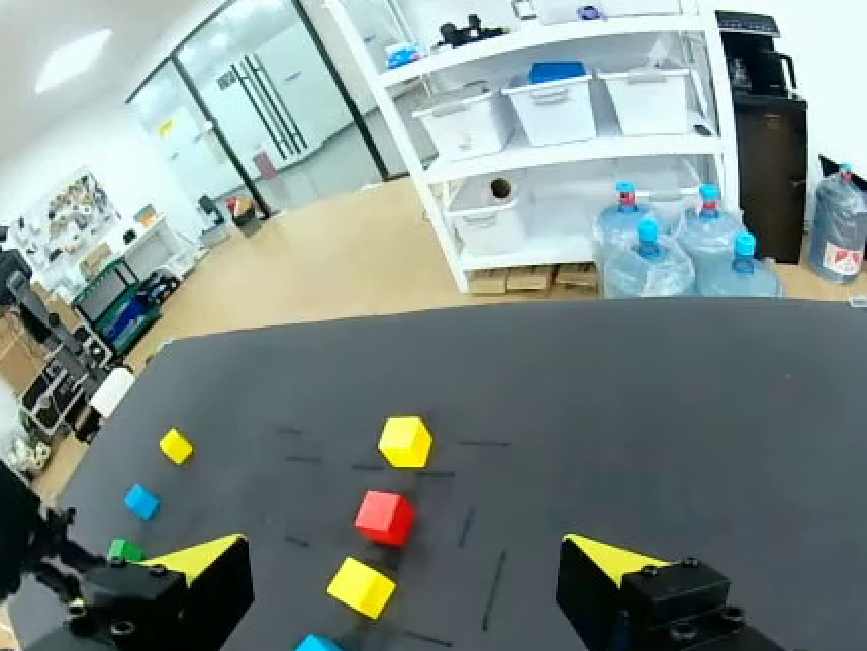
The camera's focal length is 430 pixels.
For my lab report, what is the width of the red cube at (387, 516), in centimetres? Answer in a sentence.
For the red cube at (387, 516), the width is 4 cm.
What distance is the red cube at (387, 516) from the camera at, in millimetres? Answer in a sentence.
The camera sees the red cube at (387, 516) at a depth of 297 mm.
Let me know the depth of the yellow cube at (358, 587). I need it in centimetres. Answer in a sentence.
The distance from the camera to the yellow cube at (358, 587) is 27 cm.
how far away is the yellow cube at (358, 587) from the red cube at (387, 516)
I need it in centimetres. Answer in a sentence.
Going straight from the red cube at (387, 516) to the yellow cube at (358, 587) covers 6 cm.
